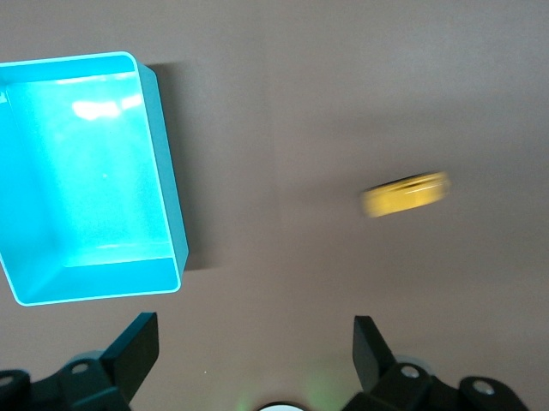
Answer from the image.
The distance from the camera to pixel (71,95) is 487 mm.
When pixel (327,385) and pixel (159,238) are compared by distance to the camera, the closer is pixel (159,238).
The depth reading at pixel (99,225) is 550 mm.
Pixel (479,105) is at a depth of 512 mm.
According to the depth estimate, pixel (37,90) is 483 mm from the camera.
